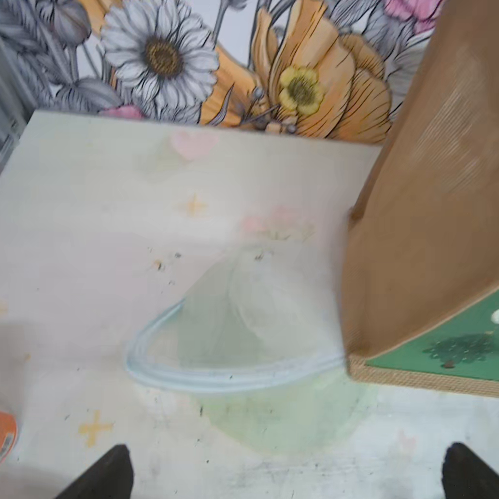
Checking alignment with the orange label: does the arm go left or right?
left
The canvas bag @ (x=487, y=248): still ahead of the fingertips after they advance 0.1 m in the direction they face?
no
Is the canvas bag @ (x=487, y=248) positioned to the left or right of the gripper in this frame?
right
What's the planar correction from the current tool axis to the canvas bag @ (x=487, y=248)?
right 0.085 m / up 0.036 m
